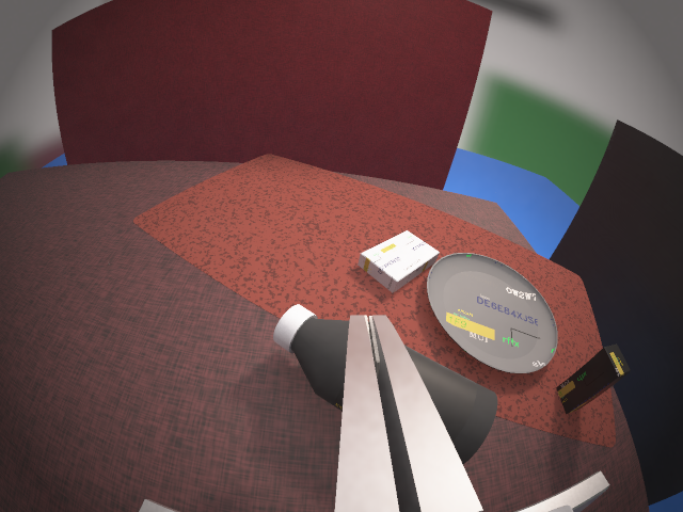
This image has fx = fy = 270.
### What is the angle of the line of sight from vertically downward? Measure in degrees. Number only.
51

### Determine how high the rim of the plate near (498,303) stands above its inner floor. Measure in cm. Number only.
1.0

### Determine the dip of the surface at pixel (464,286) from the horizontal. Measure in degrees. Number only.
0

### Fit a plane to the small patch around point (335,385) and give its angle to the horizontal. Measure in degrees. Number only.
60

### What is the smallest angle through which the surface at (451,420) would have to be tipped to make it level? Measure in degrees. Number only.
29

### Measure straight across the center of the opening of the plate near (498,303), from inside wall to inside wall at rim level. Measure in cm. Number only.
15.4

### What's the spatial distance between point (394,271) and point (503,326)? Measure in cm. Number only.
12.2

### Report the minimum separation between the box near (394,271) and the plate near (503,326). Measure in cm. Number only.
0.5

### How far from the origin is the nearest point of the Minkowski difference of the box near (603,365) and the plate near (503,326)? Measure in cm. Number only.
2.5

